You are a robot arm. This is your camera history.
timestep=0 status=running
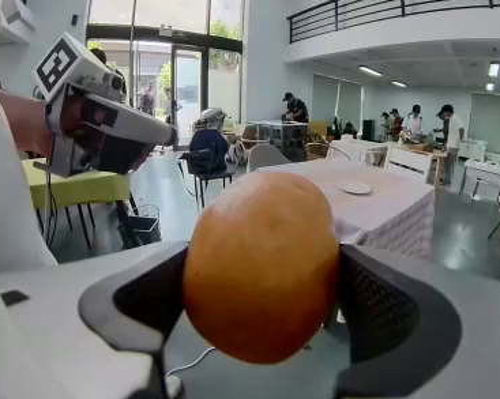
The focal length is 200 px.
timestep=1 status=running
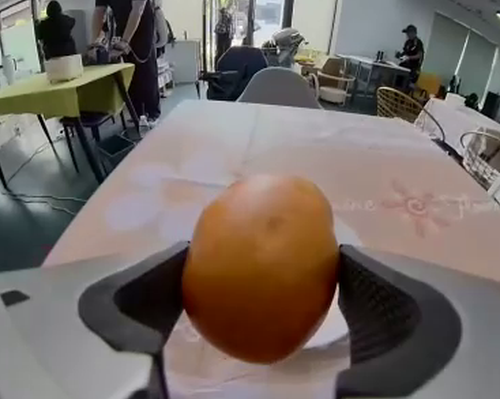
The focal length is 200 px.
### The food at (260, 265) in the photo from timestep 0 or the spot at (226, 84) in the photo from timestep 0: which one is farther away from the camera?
spot at (226, 84) in the photo from timestep 0

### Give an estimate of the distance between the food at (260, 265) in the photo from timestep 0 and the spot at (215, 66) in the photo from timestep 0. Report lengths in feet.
17.1

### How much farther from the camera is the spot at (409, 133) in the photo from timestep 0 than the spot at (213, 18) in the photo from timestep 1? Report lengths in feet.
2.0

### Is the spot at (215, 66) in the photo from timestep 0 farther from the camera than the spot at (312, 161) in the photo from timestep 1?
Yes.

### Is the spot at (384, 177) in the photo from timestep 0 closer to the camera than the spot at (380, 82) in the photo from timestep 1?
Yes.

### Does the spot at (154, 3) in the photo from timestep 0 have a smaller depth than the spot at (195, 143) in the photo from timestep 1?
No.

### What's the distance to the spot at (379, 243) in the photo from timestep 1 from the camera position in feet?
0.7

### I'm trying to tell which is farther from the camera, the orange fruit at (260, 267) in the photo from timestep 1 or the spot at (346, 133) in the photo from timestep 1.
spot at (346, 133) in the photo from timestep 1

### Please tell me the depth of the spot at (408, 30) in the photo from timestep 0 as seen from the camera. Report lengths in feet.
6.6

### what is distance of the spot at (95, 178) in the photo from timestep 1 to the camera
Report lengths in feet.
4.6

